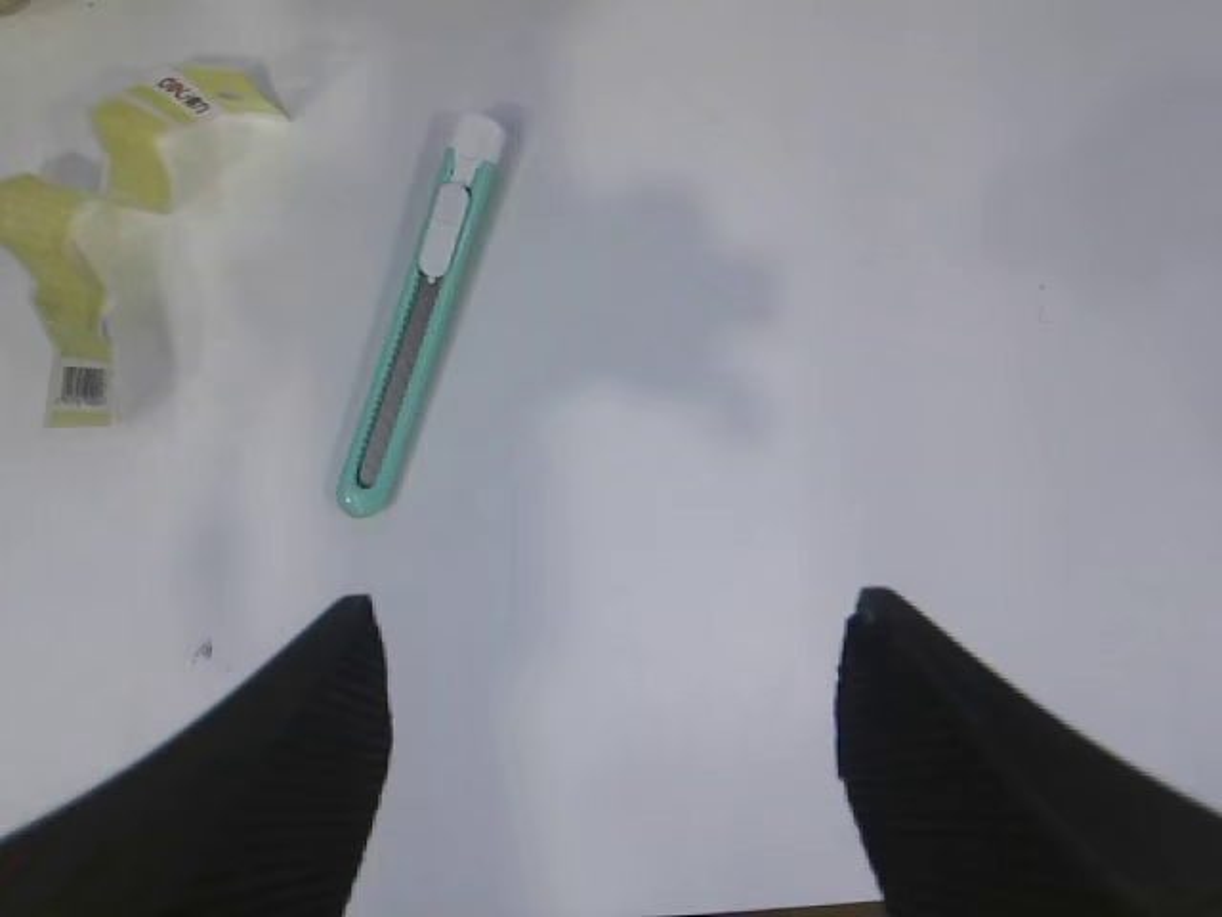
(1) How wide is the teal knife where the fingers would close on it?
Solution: 0.018 meters
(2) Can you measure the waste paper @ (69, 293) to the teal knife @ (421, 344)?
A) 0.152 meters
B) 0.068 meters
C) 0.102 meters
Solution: C
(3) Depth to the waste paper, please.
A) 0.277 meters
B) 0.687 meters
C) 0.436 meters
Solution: A
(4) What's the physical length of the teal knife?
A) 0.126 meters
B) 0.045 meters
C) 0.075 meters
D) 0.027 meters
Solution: A
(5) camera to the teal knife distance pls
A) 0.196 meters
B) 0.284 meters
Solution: B
